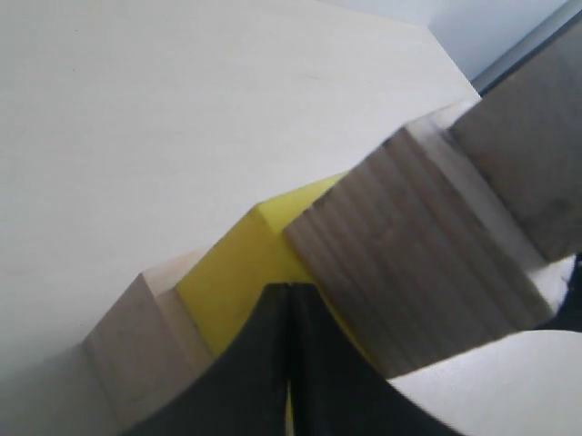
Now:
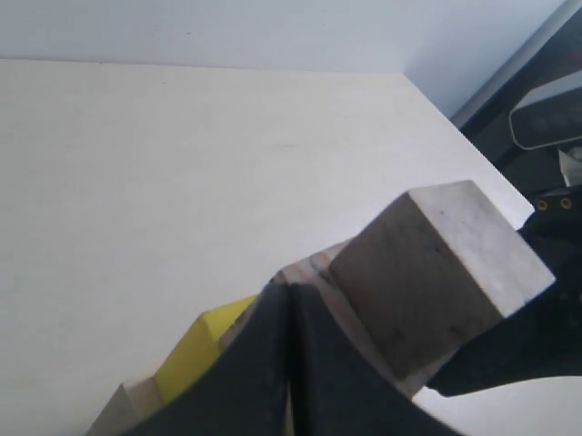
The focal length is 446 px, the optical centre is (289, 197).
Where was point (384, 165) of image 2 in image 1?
[404, 113]
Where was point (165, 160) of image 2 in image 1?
[183, 65]
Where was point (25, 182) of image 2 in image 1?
[27, 58]
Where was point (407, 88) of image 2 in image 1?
[430, 41]
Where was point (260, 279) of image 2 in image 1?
hidden
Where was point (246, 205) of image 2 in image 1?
[266, 128]
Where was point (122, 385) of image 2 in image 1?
[141, 275]
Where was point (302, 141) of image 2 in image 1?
[325, 73]
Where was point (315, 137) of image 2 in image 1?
[338, 72]
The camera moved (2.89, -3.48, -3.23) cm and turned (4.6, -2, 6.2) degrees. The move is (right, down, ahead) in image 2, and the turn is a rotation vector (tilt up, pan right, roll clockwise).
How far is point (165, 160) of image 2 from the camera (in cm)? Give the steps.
Same point in image 1: (183, 65)
Lens distortion: small
Corrected for the turn = (183, 65) rotated by (-4.6, 2, -6.2) degrees = (190, 115)
Shift in y = 115 - 160 = -45 px
Pixels from centre = 115 - 197 = -82 px
Depth = (focal length · move down - pixels from centre · move ahead) / shift = (446 · (-3.48) - (-82) · (-3.23)) / (-45) = (-1552.08 - 264.86) / (-45) = -1816.94 / (-45) = 40.4 cm
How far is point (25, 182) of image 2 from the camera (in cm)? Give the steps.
Same point in image 1: (27, 58)
Lens distortion: small
Corrected for the turn = (27, 58) rotated by (-4.6, 2, -6.2) degrees = (41, 126)
Shift in y = 126 - 182 = -56 px
Pixels from centre = 126 - 197 = -71 px
Depth = (focal length · move down - pixels from centre · move ahead) / shift = (446 · (-3.48) - (-71) · (-3.23)) / (-56) = (-1552.08 - 229.33) / (-56) = -1781.41 / (-56) = 31.8 cm
